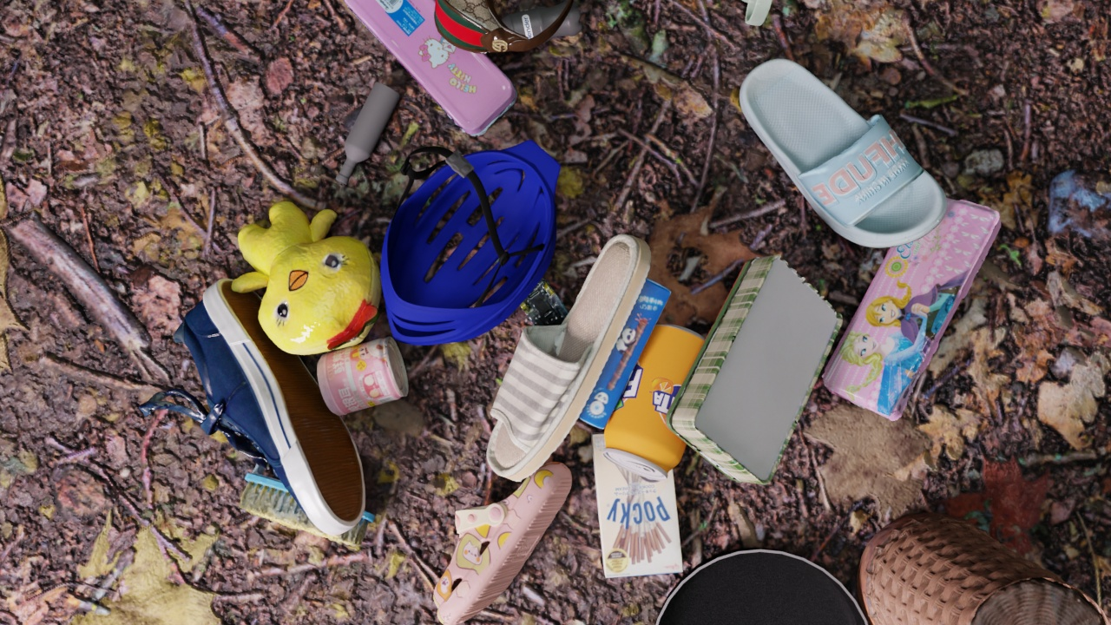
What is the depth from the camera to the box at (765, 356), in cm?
77.3
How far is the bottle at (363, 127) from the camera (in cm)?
85.5
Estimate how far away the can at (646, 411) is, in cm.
79.1
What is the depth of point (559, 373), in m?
0.756
